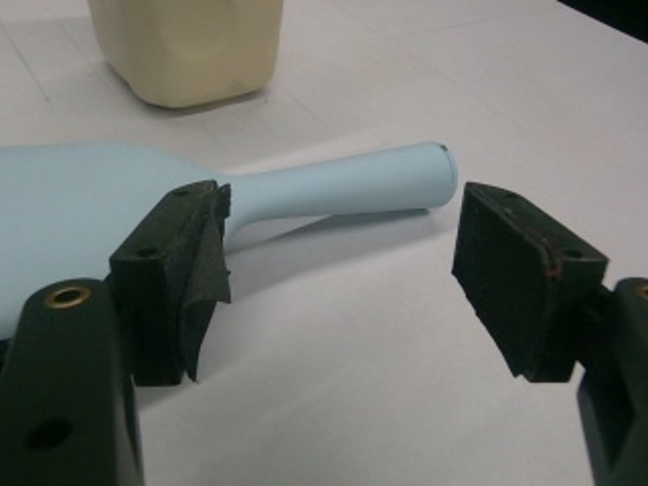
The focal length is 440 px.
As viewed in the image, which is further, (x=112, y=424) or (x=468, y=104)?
(x=468, y=104)

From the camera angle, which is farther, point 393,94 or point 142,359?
point 393,94

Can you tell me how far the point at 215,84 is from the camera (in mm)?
225

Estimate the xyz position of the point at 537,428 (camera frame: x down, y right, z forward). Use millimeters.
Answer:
(63, 73, 149)

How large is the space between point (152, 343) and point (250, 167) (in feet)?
0.480

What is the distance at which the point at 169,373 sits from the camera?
3.14 inches

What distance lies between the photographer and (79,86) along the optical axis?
0.768ft

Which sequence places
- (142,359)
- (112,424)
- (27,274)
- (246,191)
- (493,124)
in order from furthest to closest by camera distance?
(493,124) → (246,191) → (27,274) → (142,359) → (112,424)

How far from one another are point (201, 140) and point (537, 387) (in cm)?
18.4

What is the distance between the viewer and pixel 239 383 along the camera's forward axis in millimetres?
141

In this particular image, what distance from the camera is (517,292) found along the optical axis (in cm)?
8.6

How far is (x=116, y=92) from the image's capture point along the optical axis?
235 mm

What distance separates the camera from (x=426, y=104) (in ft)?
0.938

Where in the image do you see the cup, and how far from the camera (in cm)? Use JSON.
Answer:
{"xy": [187, 47], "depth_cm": 20.1}

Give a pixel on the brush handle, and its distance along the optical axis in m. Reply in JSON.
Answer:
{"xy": [345, 183], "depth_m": 0.173}

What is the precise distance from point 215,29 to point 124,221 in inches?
4.77

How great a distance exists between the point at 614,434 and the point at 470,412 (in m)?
0.087

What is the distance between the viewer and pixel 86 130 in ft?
0.688

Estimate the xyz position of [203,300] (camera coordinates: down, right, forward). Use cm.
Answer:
(1.2, -2.5, 9.2)
